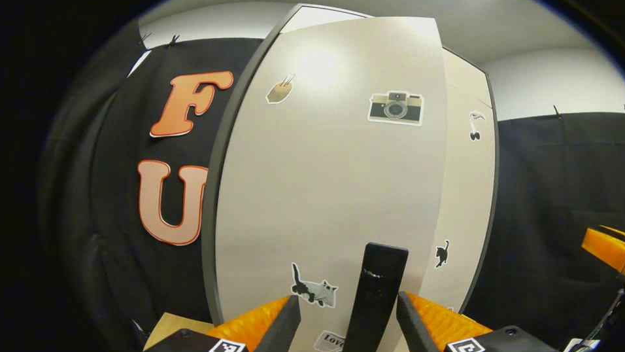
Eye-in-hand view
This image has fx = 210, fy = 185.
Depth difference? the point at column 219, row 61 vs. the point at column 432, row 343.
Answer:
60.8 cm
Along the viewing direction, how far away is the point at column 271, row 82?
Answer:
24.8 cm
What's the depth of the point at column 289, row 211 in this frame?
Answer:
21.4 cm
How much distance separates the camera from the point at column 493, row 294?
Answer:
56.1 cm
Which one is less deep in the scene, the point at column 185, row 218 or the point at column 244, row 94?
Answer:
the point at column 244, row 94
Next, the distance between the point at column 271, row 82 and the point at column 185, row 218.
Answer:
58.9 cm
